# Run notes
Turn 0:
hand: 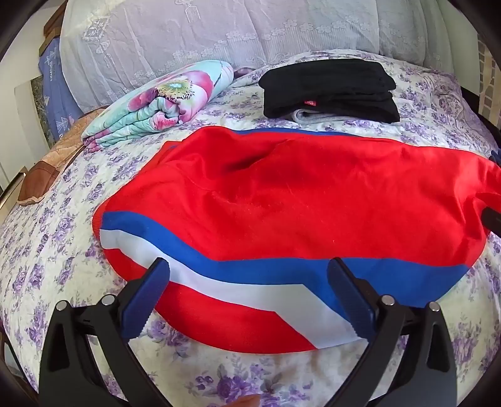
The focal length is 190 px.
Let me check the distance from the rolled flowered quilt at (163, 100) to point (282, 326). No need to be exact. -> 44 cm.
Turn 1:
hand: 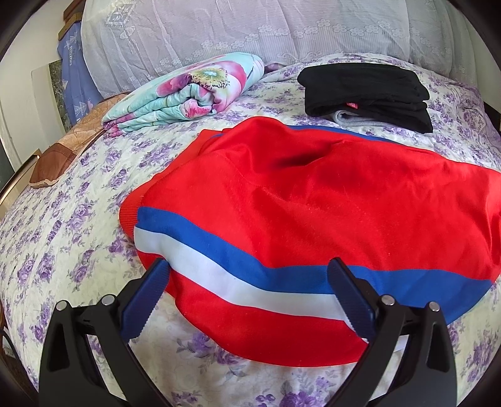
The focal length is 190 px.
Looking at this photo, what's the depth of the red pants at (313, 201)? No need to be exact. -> 17 cm.
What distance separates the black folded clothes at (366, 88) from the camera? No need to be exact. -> 25 cm.
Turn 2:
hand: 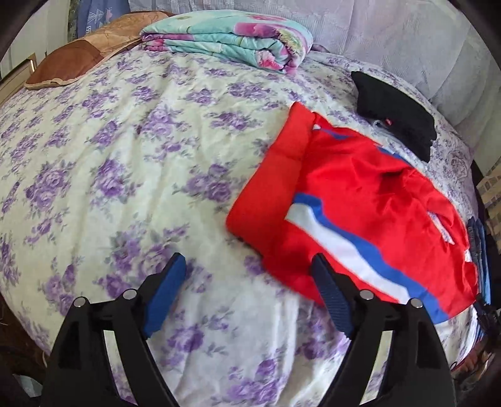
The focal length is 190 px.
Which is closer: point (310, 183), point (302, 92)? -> Point (310, 183).
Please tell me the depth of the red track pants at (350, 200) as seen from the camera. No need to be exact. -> 15 cm.
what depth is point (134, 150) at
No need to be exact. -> 16 cm.
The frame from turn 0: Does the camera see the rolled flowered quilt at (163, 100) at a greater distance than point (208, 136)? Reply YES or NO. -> YES.
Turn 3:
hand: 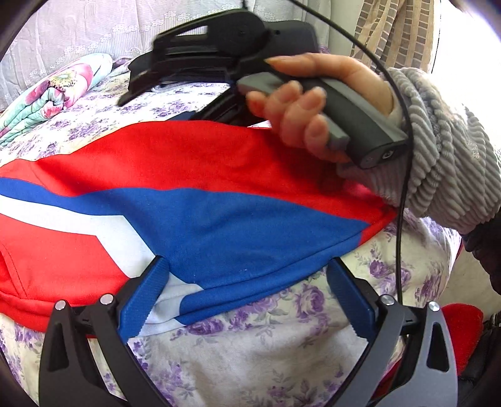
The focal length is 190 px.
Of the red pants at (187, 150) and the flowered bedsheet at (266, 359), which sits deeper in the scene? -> The red pants.
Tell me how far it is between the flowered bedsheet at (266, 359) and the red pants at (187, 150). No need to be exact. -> 14 cm.
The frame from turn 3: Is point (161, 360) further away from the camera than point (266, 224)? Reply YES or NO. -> NO.
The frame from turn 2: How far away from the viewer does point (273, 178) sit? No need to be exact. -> 16 cm.
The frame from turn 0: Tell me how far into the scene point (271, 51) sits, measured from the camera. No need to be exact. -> 54 cm.
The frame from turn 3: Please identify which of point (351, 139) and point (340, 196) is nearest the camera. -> Point (351, 139).
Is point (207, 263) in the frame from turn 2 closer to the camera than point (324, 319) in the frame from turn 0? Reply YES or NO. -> NO.
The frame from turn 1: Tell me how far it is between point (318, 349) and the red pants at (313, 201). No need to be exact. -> 12 cm.
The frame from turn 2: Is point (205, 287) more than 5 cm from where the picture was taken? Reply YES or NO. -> YES.
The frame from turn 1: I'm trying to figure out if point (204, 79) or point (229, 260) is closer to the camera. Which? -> Point (229, 260).
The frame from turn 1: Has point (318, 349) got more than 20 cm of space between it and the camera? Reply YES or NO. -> NO.
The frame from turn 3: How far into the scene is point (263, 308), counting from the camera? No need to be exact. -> 9 cm.
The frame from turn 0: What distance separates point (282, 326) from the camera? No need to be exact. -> 10 cm.
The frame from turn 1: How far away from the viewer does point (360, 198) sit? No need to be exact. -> 16 cm.
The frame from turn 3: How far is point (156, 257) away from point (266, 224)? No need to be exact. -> 7 cm.
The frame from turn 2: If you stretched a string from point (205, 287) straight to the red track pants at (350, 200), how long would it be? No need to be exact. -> 13 cm.
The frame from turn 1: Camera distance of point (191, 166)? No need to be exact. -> 15 cm.
